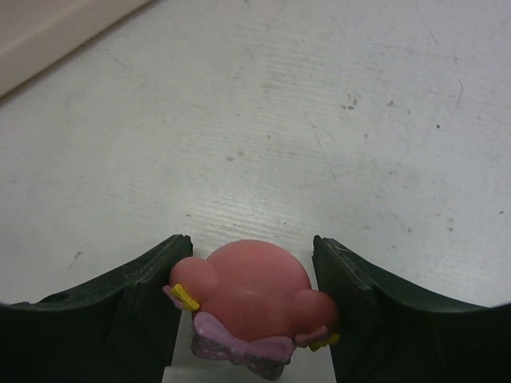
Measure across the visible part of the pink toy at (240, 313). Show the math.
Real span ≈ 4.2 cm
Edges: (193, 336), (309, 282)
Apparent span = √((309 − 193)² + (336 − 282)²) = 128 px
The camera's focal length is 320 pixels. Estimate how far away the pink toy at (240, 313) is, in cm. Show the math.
Distance = focal length × real span ÷ apparent span = 320 × 4.2 ÷ 128 = 10.5 cm
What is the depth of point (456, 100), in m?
0.194
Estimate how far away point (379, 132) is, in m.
0.188
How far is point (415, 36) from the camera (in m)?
0.207
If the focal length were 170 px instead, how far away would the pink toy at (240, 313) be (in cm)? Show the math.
Distance = focal length × real span ÷ apparent span = 170 × 4.2 ÷ 128 = 5.6 cm
